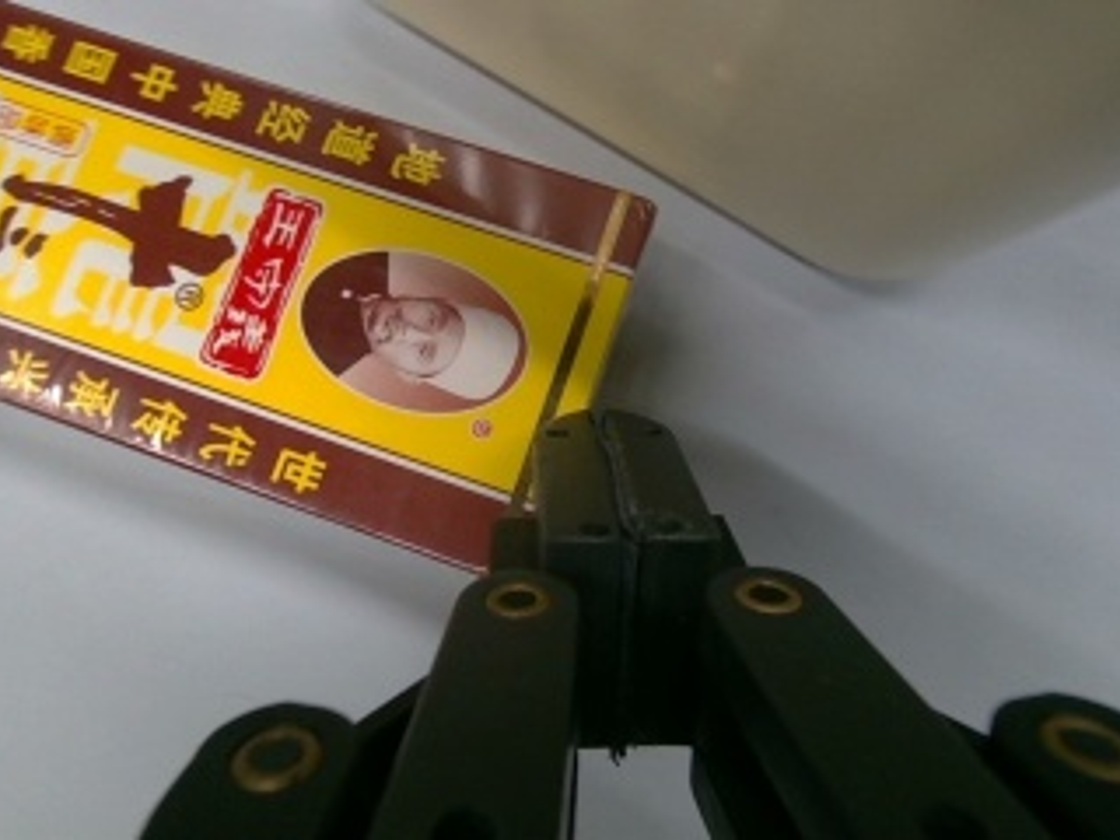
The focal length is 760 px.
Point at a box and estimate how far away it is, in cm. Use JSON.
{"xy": [243, 274], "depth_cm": 11.0}
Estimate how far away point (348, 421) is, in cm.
10.6
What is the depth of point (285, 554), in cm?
12.9
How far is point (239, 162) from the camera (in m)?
0.112
